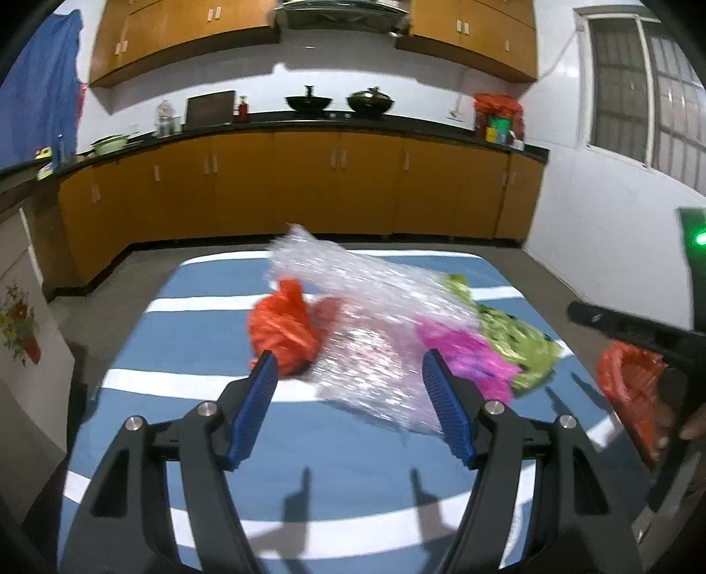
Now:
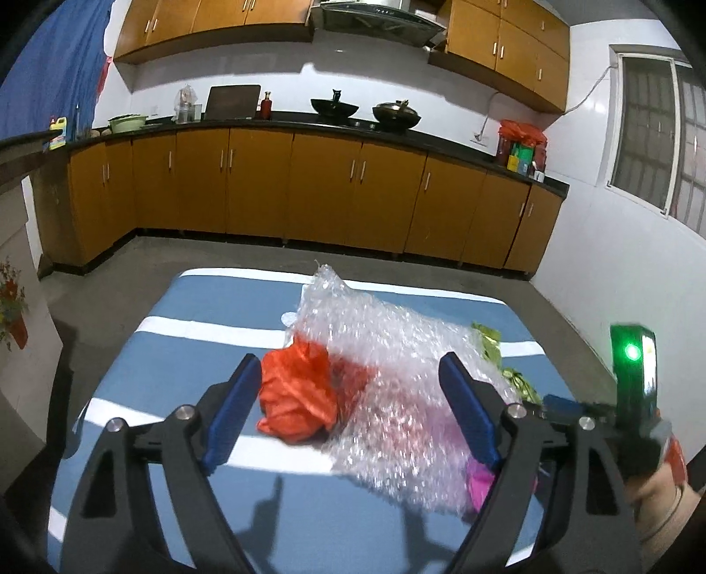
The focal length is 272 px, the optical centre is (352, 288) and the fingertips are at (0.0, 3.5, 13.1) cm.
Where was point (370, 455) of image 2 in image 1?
[347, 377]
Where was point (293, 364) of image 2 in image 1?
[276, 306]
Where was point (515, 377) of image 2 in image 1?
[485, 311]
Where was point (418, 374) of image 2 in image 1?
[386, 305]
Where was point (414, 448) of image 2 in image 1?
[385, 366]
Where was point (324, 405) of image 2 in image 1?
[305, 335]
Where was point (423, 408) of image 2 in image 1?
[392, 333]
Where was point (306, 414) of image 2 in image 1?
[290, 345]
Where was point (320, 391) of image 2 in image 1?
[299, 324]
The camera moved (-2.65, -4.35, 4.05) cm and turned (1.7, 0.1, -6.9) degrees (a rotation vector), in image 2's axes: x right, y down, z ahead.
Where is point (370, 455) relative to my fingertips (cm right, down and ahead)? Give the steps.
Match in image 1: (347, 377)
Lens distortion: too large to triangulate
Depth ≈ 16.6 cm
Right of the camera ≈ 1.3 cm
Down from the camera ≈ 11.9 cm
Offset = (right, down, depth) - fingertips = (1.3, 11.9, 16.6) - (0.0, 3.5, 13.1) = (1.3, 8.4, 3.5) cm
Would closing now pinch that exact spot? no
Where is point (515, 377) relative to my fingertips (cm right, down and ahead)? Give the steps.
Match in image 1: (485, 311)
Lens distortion: too large to triangulate
Depth ≈ 25.0 cm
Right of the camera ≈ 18.1 cm
Down from the camera ≈ 9.8 cm
Offset = (right, down, depth) - fingertips = (18.1, 9.8, 25.0) - (0.0, 3.5, 13.1) = (18.1, 6.3, 11.9) cm
Would closing now pinch that exact spot? no
